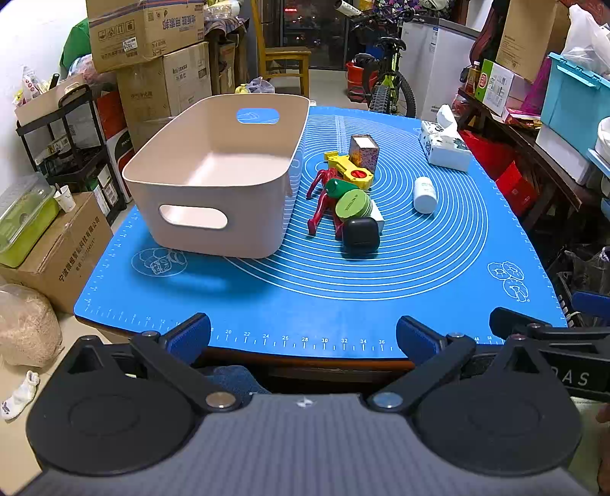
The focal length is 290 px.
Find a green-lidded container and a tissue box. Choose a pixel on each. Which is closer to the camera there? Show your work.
Green-lidded container: pixel (354, 203), depth ≈ 36.5 cm
Tissue box: pixel (450, 152), depth ≈ 50.5 cm
Compare the depths: 36.5 < 50.5
Closer to the camera: green-lidded container
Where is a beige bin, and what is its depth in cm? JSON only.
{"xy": [229, 202], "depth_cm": 26.1}
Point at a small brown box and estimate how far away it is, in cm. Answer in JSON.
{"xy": [363, 147], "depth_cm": 44.3}
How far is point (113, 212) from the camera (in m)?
1.021
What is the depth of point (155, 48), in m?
0.679
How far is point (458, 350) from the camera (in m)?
0.078
